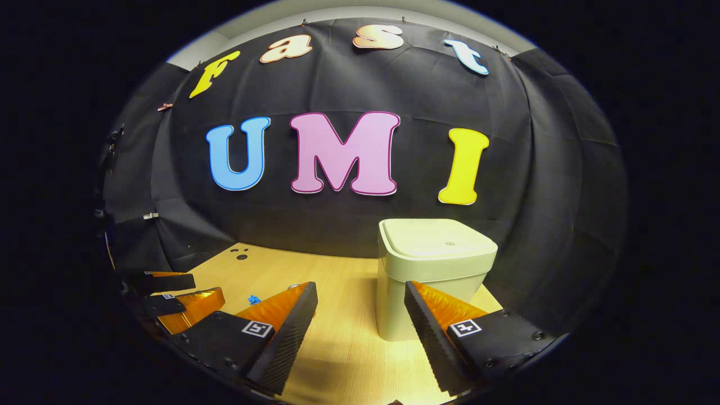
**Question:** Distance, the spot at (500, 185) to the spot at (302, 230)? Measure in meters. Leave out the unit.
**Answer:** 0.834

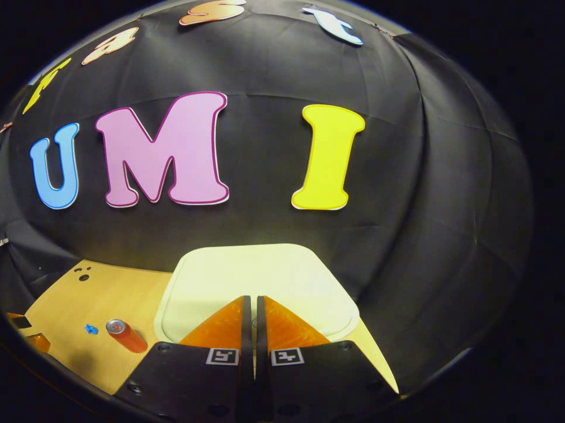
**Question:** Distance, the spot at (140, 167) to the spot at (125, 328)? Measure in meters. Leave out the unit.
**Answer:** 0.433

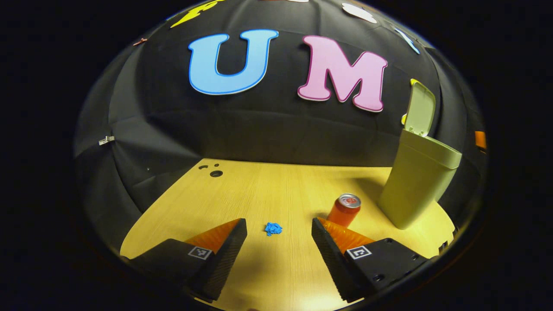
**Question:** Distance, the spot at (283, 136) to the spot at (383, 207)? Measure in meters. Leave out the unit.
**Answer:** 0.475

